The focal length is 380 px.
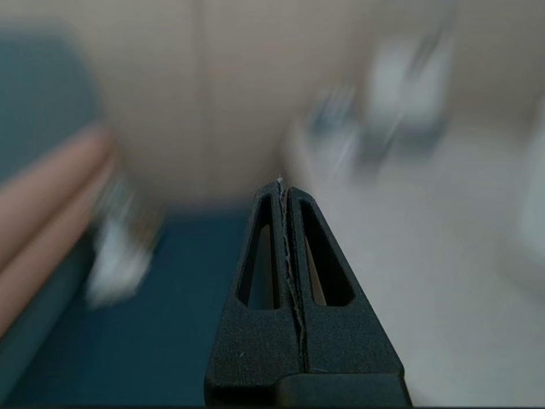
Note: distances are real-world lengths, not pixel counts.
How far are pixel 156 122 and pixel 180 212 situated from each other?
1.137 ft

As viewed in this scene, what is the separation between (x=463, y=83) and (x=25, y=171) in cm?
130.3

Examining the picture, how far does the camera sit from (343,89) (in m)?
1.33

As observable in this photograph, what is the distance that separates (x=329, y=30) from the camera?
1243mm

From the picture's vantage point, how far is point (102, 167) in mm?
1133

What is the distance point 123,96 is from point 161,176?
0.31 meters

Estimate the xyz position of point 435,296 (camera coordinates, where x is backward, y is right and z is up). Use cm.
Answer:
(-49.0, 20.4, -11.6)

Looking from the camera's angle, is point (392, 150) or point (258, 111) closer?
point (392, 150)

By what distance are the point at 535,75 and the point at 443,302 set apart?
1.16 metres

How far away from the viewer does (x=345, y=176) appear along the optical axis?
0.89 m

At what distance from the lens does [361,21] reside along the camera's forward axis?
1.24 metres

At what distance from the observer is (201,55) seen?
123.7cm

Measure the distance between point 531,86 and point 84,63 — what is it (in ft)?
4.76

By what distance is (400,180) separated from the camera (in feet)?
2.80

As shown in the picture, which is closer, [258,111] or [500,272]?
[500,272]

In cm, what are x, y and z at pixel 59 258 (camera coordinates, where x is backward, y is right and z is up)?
(-84.9, -49.5, -12.6)

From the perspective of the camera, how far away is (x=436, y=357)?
399 mm

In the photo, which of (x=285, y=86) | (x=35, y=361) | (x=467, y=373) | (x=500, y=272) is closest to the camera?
(x=467, y=373)

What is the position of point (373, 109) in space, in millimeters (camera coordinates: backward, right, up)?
(-1132, 292, 276)

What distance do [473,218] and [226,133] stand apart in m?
0.90

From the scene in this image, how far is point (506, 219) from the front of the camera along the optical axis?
0.67 meters

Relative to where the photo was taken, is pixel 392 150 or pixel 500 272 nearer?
pixel 500 272

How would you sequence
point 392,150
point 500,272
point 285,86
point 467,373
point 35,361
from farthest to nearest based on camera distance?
point 285,86 > point 392,150 > point 35,361 > point 500,272 > point 467,373
